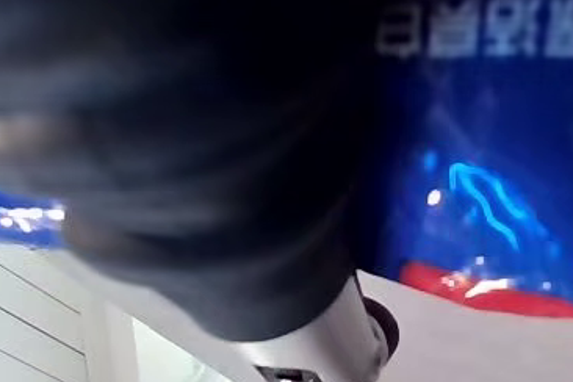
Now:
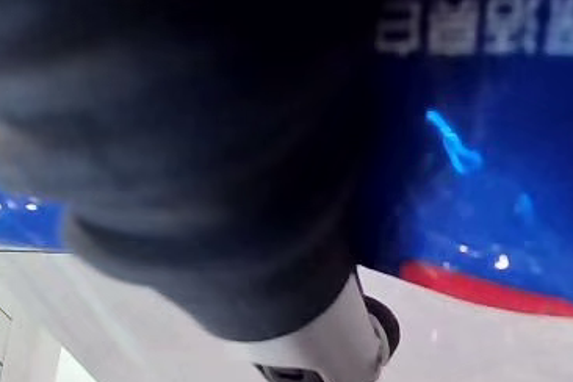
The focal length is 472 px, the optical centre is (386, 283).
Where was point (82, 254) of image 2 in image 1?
on the gripper
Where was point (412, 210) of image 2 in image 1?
moved
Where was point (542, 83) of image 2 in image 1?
on the gripper
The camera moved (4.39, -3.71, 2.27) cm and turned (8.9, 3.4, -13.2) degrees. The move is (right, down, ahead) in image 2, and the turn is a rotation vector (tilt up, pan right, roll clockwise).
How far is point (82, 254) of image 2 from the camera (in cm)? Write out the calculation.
In image 1: it moves with the camera, so can't triangulate
Depth by eye ≈ 7.3 cm
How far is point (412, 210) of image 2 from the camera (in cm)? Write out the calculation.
In image 1: it moved, so can't triangulate
Depth by eye ≈ 8.1 cm
